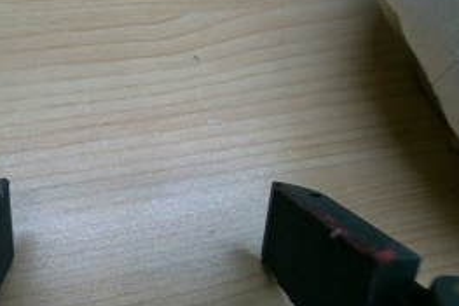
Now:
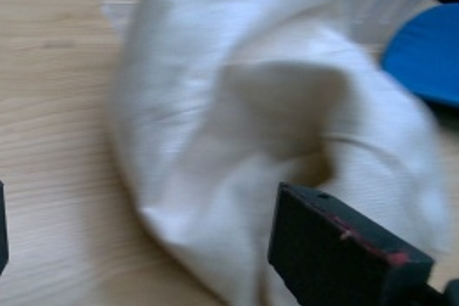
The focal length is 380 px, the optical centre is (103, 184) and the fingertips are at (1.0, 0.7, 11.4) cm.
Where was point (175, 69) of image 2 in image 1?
out of view
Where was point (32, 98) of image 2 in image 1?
[222, 13]
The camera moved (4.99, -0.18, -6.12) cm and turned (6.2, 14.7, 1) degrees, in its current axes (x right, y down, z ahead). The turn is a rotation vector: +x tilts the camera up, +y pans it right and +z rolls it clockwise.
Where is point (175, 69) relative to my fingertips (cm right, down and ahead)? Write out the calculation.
Same point in image 1: out of view, so can't triangulate
Estimated depth ≈ 16.4 cm
Right of the camera = (x − centre x) × depth / focal length = (175 − 103) × 16.4 / 380 = 3.1 cm
Down from the camera = (y − centre y) × depth / focal length = (69 − 184) × 16.4 / 380 = -5.0 cm
Offset = (right, down, depth) − fingertips = (3.1, -5.0, 16.4) − (1.0, 0.7, 11.4) = (2.1, -5.7, 5.0) cm
Would closing now pinch that exact spot? no
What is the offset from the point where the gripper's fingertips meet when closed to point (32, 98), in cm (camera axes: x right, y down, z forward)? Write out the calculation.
Same point in image 1: (222, 13)
Lens distortion: small
Corrected for the turn = (222, 13) rotated by (-6.2, -14.7, -1) degrees = (116, 65)
Disparity in x = 116 − 32 = 84 px
Pixels from centre = 116 − 103 = 13 px
Depth = (focal length × move right − pixels from centre × move ahead) / disparity = (380 × 4.99 − 13 × (-6.12)) / 84 = (1896.2 − (-79.56)) / 84 = 1975.76 / 84 = 23.5 cm
Right of the camera = (x − centre x) × depth / focal length = (32 − 103) × 23.5 / 380 = -4.4 cm
Down from the camera = (y − centre y) × depth / focal length = (98 − 184) × 23.5 / 380 = -5.3 cm
Offset = (right, down, depth) − fingertips = (-4.4, -5.3, 23.5) − (1.0, 0.7, 11.4) = (-5.4, -6.0, 12.1) cm
Would closing now pinch that exact spot? no
